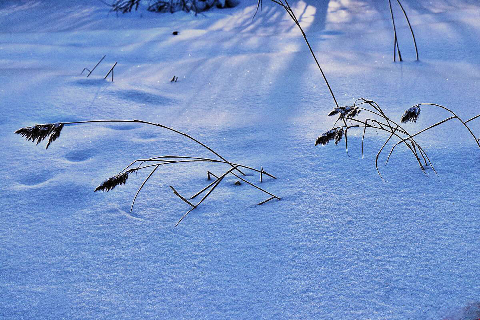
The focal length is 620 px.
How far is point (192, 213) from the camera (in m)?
1.94
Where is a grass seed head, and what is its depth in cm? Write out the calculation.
Position in the image: (41, 132)
Endpoints: (15, 133), (61, 131)
Span in pixels = √((61 - 15)² + (133 - 131)²) = 46 px
Physical span ≈ 12.0 cm
Distance from the camera = focal length · physical span / span in pixels = 620 · 12.0 / 46 = 161.7 cm
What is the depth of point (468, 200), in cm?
186.0
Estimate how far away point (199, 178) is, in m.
2.15
